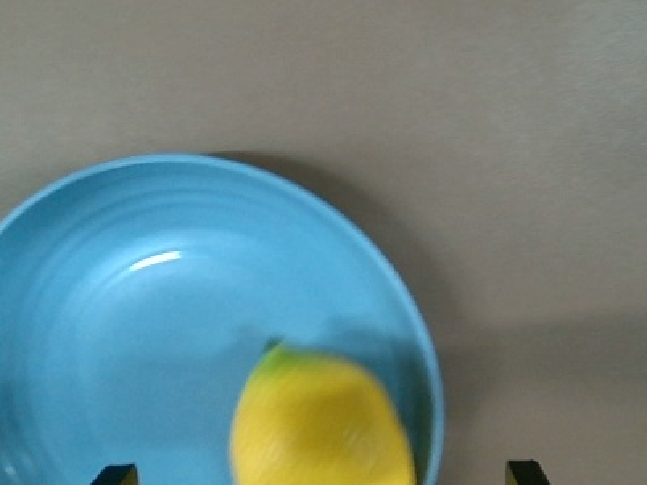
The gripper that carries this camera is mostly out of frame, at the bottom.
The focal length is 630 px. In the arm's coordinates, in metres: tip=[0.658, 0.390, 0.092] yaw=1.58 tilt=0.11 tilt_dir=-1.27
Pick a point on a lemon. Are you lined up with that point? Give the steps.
Lemon: pixel (324, 464)
Spot straight below the gripper: (352, 386)
Gap right in the image ~ -0.008 m
Gap up in the image ~ -0.023 m
Image right, in the arm's axes = (cos(yaw), sin(yaw)) = (cos(1.58), sin(1.58)) = (-0.009, 1.000)
Image up, in the arm's axes = (-sin(yaw), cos(yaw)) = (-1.000, -0.009)
Move = gap right * image right + gap up * image up = -0.008 * (-0.009, 1.000) + (-0.023) * (-1.000, -0.009) = (0.023, -0.008) m
Goal = tip + move = (0.658, 0.390) + (0.023, -0.008) = (0.681, 0.382) m
Length of the move = sqrt(0.023**2 + (-0.008)**2) = 0.024 m
Lined up (within 0.02 m)? 0.024 >= 0.02, so no
